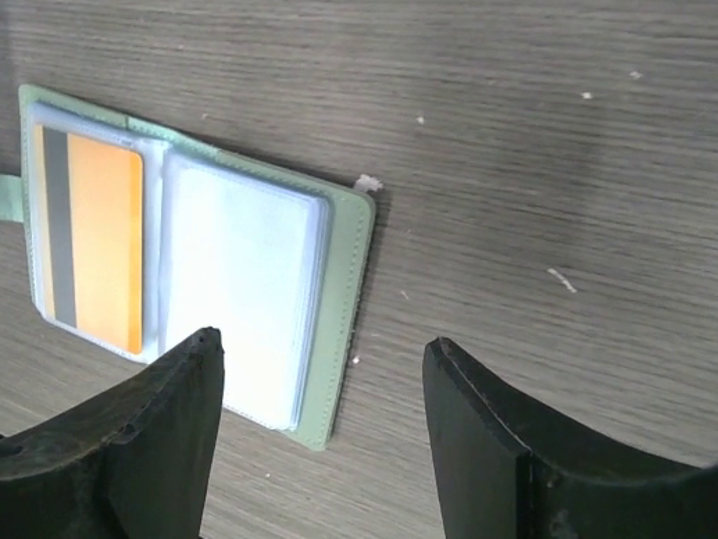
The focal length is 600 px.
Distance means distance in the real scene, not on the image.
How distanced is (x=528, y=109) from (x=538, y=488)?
0.391ft

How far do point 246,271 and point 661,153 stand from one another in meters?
0.13

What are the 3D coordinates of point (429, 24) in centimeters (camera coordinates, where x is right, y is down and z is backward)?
(1.9, -6.7, -16.7)

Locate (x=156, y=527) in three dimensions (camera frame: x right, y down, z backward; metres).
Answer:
(-0.032, 0.041, -0.093)

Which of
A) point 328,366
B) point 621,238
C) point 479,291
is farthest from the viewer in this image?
point 328,366

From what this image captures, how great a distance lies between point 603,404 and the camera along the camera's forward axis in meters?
0.18

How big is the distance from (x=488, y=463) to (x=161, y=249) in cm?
16.4

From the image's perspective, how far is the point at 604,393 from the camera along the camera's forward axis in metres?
0.18

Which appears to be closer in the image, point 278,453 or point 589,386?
point 589,386

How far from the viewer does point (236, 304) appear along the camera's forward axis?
21.3 cm

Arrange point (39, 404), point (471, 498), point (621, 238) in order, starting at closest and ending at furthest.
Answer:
point (471, 498) → point (621, 238) → point (39, 404)

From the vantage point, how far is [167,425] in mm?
98

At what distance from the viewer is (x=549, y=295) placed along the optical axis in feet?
0.58

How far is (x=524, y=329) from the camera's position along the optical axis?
0.606 ft

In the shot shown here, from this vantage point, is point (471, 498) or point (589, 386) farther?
point (589, 386)

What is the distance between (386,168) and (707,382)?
0.11 meters

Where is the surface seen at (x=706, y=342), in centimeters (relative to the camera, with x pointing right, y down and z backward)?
(9.3, 2.0, -16.5)

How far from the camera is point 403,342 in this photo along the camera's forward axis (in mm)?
204

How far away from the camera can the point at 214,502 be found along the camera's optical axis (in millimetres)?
276

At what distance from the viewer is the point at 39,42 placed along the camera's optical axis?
227mm

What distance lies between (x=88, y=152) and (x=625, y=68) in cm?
18.0

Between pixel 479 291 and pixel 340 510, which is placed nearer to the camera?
pixel 479 291

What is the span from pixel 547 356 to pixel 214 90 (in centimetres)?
13.8
